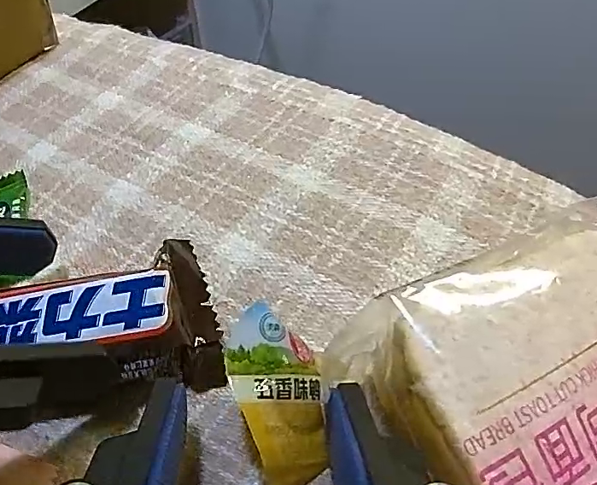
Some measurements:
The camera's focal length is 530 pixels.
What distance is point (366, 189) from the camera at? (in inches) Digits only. 7.1
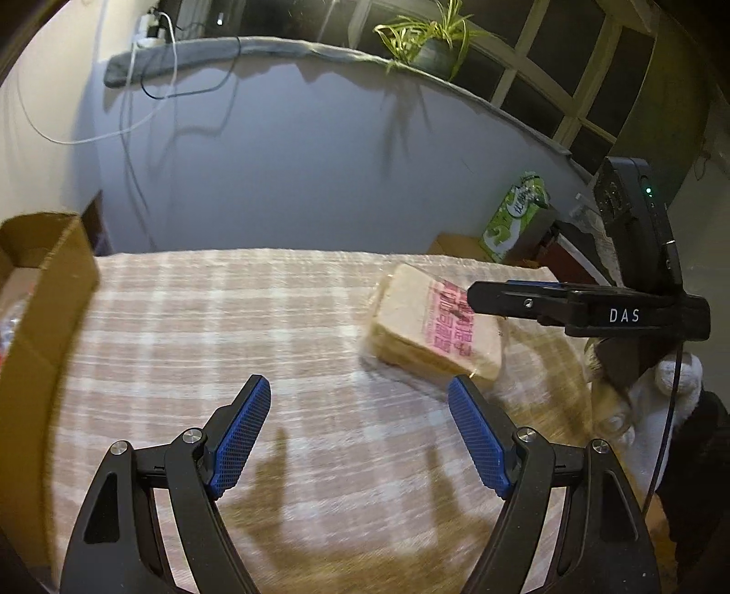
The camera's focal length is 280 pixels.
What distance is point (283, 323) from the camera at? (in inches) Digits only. 7.7
